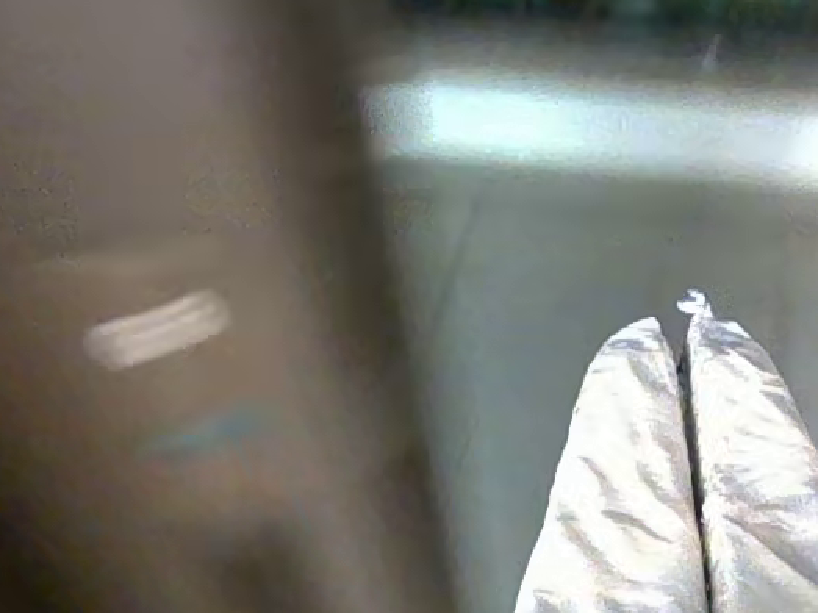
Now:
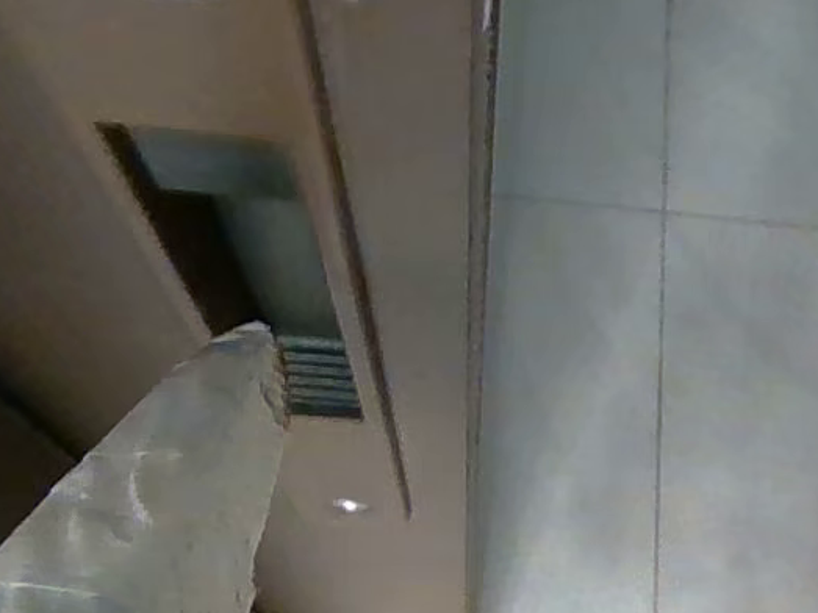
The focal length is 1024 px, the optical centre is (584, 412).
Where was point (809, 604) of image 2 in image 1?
out of view
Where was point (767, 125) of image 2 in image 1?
out of view
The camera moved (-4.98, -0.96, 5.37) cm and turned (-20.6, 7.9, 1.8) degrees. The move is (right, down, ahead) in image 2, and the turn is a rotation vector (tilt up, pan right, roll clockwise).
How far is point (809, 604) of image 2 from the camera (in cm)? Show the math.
In image 1: out of view, so can't triangulate
Depth ≈ 127.7 cm
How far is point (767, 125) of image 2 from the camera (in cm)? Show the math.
In image 1: out of view, so can't triangulate
Depth ≈ 149.1 cm
